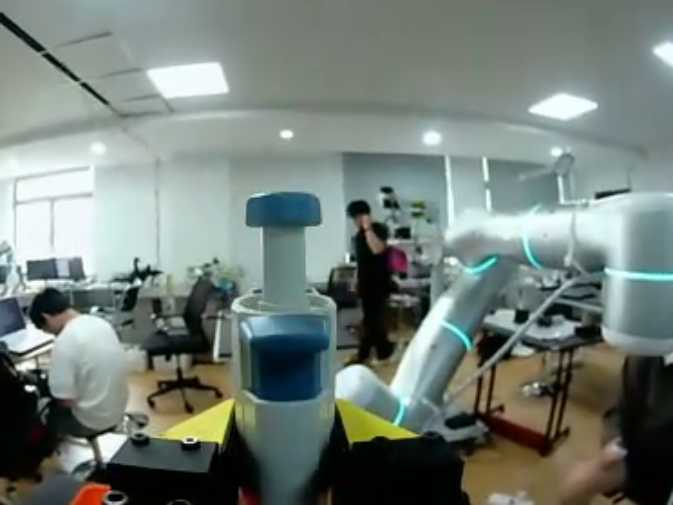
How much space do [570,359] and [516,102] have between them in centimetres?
274.0

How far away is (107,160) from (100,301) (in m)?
1.942

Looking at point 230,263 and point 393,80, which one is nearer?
point 393,80

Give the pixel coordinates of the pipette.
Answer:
(283, 406)

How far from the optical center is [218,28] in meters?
2.101

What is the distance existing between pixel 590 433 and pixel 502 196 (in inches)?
179.83

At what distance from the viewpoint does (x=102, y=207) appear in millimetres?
4632

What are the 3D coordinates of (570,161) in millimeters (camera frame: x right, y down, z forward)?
(2864, -1078, 3935)

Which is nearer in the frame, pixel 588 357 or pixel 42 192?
pixel 588 357

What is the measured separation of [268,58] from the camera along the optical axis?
2657 mm

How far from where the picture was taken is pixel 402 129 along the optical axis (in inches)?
172.48

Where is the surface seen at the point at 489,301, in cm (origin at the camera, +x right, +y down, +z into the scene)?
(27.9, 8.6, 65.5)

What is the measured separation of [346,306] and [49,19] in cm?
423.1

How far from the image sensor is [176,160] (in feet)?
15.994

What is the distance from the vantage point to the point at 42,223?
14.851ft

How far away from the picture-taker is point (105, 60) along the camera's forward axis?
2.165 metres

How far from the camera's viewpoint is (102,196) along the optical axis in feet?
15.206

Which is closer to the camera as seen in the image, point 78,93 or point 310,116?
point 78,93
